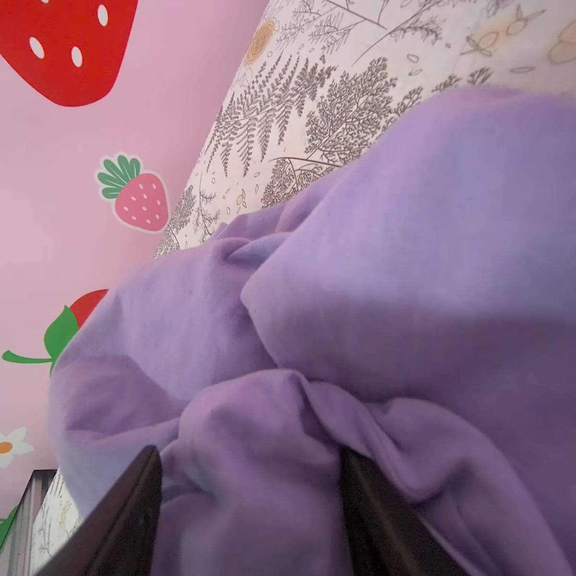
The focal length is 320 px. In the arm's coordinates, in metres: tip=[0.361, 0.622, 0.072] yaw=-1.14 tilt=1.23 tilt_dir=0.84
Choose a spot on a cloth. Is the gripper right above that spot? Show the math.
Cloth: pixel (460, 317)
Spot straight below the gripper: (346, 472)
Offset right in the picture ≈ 0.062 m
Offset up in the picture ≈ 0.027 m
Picture right, in the arm's axes = (cos(yaw), sin(yaw)) = (cos(-1.14), sin(-1.14)) = (0.418, -0.909)
Picture up, in the arm's axes = (-sin(yaw), cos(yaw)) = (0.909, 0.418)
Move = offset right × picture right + offset up × picture up = 0.062 × (0.418, -0.909) + 0.027 × (0.909, 0.418) = (0.050, -0.045) m
Goal = tip + move = (0.361, 0.622) + (0.050, -0.045) = (0.411, 0.577) m
Distance to move = √(0.050² + (-0.045)²) = 0.067 m
Lined up (within 0.02 m)? 0.067 ≥ 0.02, so no
